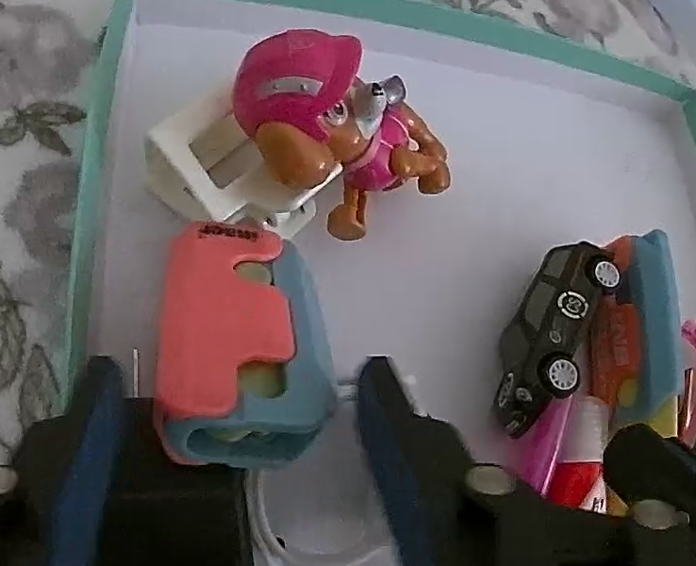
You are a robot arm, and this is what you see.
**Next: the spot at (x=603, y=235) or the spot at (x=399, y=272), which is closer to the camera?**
the spot at (x=399, y=272)

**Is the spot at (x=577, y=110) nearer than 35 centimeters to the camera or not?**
yes

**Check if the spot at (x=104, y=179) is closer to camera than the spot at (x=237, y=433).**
no

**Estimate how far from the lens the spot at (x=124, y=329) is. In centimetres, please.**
16.3 centimeters

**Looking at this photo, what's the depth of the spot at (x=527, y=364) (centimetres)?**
17.5 centimeters

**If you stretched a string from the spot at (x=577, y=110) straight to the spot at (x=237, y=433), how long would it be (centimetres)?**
22.6 centimeters

